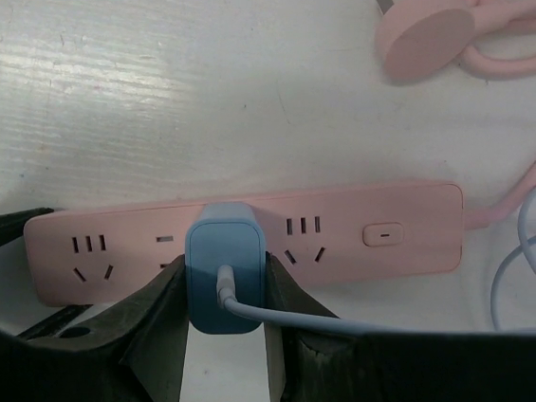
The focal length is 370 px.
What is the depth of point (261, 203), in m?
0.165
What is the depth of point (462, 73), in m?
0.178
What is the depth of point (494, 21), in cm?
15.3
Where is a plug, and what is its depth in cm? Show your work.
Position in the image: (227, 235)
Opposite edges: (186, 267), (265, 267)
Size in pixels = 265 - 186 = 79 px
Physical size ≈ 2.6 cm
Depth = focal length × physical size / size in pixels = 370 × 2.6 / 79 = 12.2 cm
